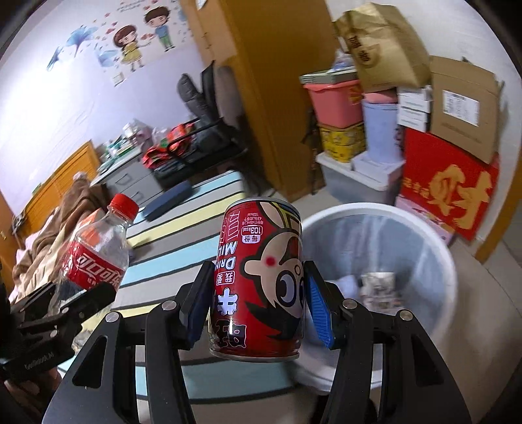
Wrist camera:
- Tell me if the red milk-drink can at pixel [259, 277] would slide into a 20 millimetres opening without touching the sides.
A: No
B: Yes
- A
